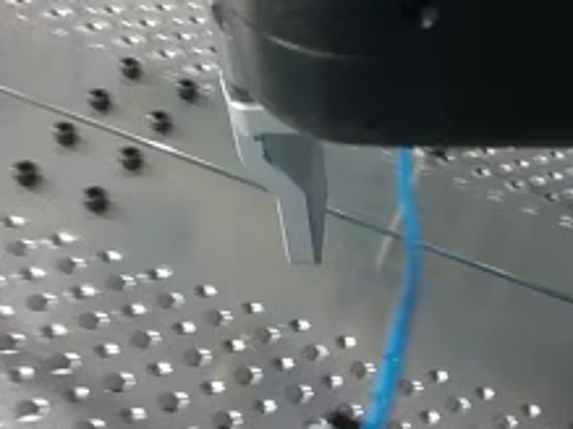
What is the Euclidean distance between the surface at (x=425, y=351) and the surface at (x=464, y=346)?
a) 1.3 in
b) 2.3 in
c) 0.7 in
c

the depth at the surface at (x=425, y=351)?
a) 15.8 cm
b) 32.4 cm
b

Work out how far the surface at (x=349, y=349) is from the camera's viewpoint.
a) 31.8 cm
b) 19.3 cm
a

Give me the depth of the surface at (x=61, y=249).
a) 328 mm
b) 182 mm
a

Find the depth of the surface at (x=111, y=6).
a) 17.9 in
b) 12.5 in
a

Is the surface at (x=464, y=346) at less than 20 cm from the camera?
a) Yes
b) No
b

